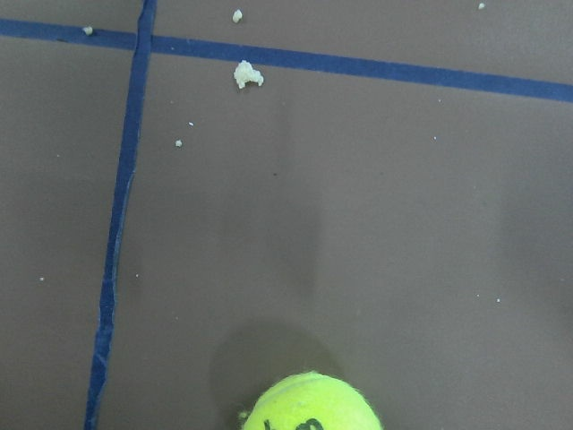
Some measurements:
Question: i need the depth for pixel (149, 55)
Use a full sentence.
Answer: Relative to the camera, pixel (149, 55) sits at a depth of 234 mm.

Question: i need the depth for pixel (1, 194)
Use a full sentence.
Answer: Relative to the camera, pixel (1, 194) sits at a depth of 237 mm.

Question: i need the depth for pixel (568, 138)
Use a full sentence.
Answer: Relative to the camera, pixel (568, 138) sits at a depth of 227 mm.

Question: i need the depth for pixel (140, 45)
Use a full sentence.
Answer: Relative to the camera, pixel (140, 45) sits at a depth of 234 mm.

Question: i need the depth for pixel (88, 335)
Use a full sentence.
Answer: Relative to the camera, pixel (88, 335) sits at a depth of 234 mm.

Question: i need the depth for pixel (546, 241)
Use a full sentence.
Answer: Relative to the camera, pixel (546, 241) sits at a depth of 227 mm.

